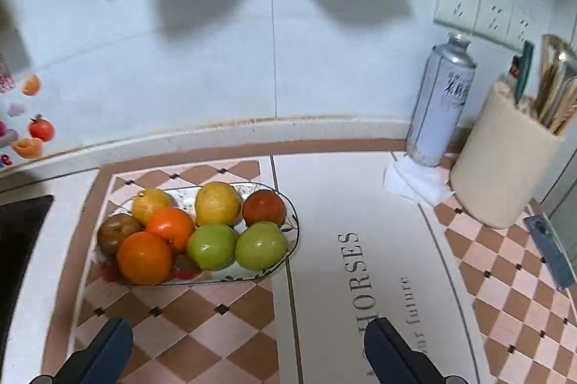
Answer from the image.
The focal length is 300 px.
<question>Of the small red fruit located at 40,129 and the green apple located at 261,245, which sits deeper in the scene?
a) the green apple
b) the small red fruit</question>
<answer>b</answer>
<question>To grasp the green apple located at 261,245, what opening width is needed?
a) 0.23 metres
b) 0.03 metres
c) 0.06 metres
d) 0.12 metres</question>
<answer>c</answer>
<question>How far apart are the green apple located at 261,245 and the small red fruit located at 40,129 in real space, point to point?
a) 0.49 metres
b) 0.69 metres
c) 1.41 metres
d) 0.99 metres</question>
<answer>a</answer>
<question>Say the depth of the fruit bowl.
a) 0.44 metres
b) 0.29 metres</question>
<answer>a</answer>
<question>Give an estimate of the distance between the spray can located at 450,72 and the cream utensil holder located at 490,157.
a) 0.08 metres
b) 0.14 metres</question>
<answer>b</answer>
